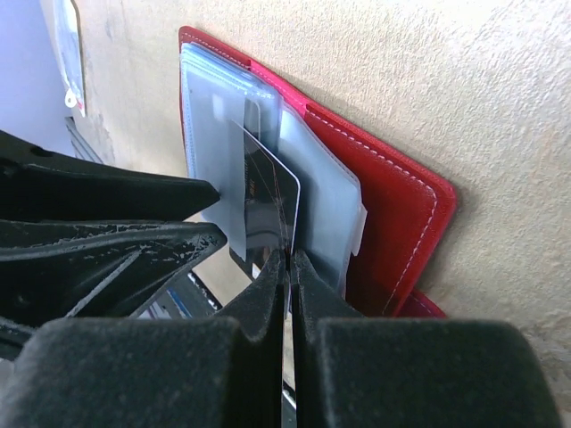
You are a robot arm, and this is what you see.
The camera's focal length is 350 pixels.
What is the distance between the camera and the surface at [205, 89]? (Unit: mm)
The depth is 156 mm.
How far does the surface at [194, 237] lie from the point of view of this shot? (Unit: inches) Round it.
It's 6 in away.
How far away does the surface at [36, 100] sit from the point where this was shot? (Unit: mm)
I'd say 578 mm.
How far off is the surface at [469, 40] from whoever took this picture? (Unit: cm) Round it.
Around 8 cm.
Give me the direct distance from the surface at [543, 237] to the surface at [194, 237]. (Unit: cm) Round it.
Looks like 12 cm.
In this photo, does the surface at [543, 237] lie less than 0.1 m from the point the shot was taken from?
Yes.
